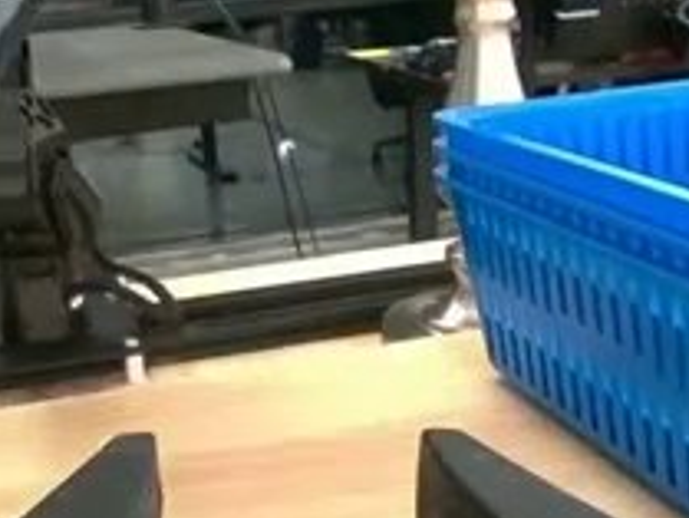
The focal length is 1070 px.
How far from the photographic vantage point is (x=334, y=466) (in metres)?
0.58

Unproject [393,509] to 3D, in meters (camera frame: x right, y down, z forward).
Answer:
(0.023, 0.123, 0.531)

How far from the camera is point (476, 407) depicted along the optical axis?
2.096 feet

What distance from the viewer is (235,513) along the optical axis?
1.754 feet

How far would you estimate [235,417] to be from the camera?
642 millimetres

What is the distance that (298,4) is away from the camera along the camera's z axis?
11.813ft

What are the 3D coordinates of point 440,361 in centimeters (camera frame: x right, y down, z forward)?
(5.9, 6.7, 71.2)

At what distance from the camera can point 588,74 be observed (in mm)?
2577

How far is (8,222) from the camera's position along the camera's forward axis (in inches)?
25.75

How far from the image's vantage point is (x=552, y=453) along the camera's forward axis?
0.58 m

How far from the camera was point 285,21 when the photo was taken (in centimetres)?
362.6
